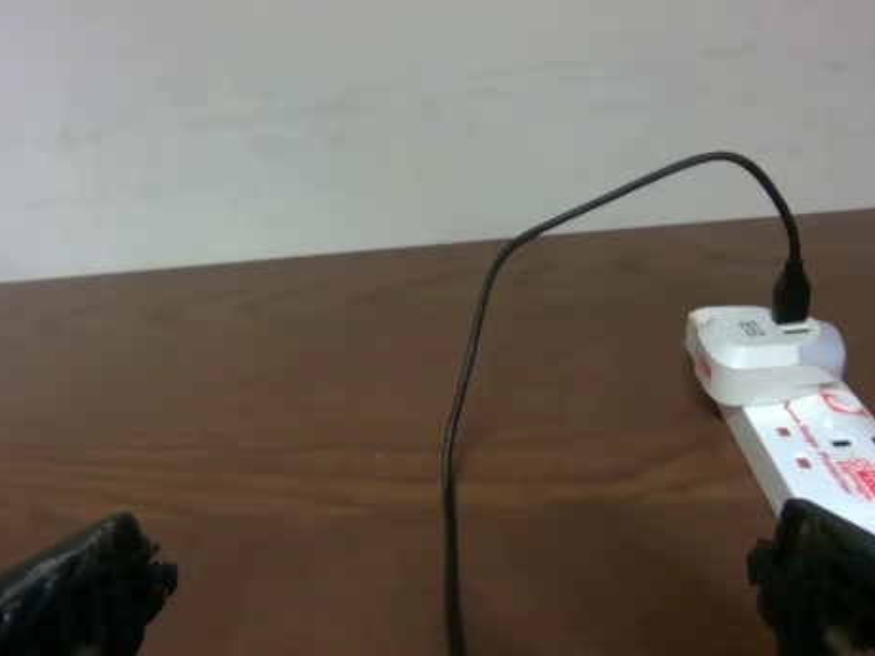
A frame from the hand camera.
Operator: How far forward must the end effector still travel before its fingertips draw level with the socket at (834, 458)? [inches] Round it. Digits only.
Robot: 7
Operator: Should the jaws be shifted right to match up with the socket at (834, 458)? (Y/N)
Robot: Y
